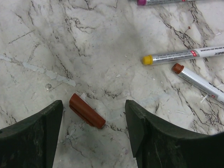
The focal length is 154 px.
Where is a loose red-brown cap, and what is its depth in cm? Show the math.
Pixel: (87, 115)
Edge pixels: (70, 98), (102, 127)
Size in the image = sqrt((102 - 70)^2 + (127 - 98)^2) = 43 px
True size ≈ 4.3 cm
Distance = focal length * true size / size in the image = 154 * 4.3 / 43 = 15.4 cm
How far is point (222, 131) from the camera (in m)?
0.16
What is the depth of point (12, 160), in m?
0.06
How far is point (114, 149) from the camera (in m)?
0.15
